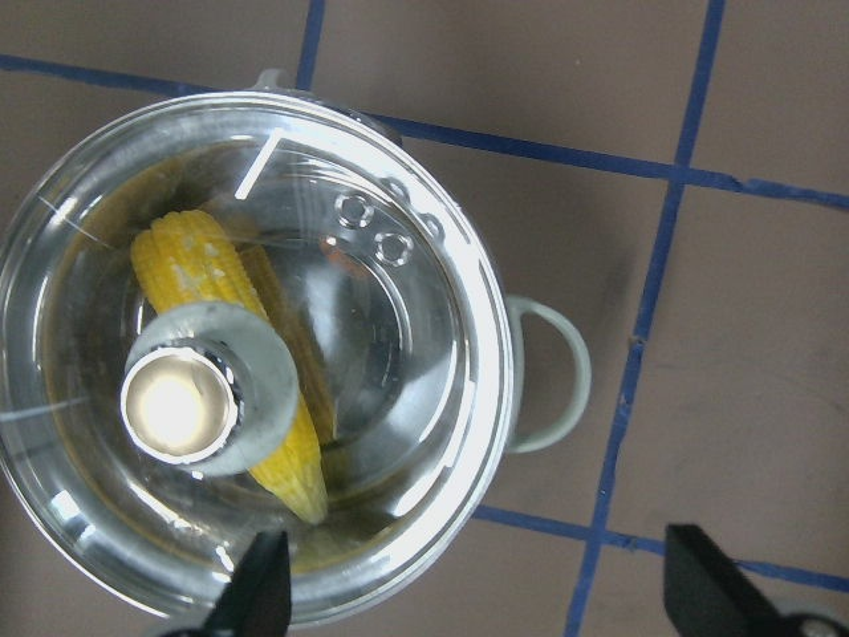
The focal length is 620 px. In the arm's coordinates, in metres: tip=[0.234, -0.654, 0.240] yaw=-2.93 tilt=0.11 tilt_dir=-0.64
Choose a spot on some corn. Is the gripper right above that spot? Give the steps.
Corn: at (183, 259)
Spot straight below the gripper: (474, 440)
Error right in the picture ≈ -0.146 m
Error up in the picture ≈ 0.088 m
Picture right, in the arm's axes = (cos(yaw), sin(yaw)) = (cos(-2.93), sin(-2.93)) = (-0.978, -0.210)
Picture up, in the arm's axes = (-sin(yaw), cos(yaw)) = (0.210, -0.978)
Move = error right × picture right + error up × picture up = -0.146 × (-0.978, -0.210) + 0.088 × (0.210, -0.978) = (0.161, -0.055) m
New position = tip + move = (0.234, -0.654) + (0.161, -0.055) = (0.395, -0.709) m
Distance to move = √(0.161² + (-0.055)²) = 0.170 m
Lined up (within 0.02 m)? 0.170 ≥ 0.02, so no
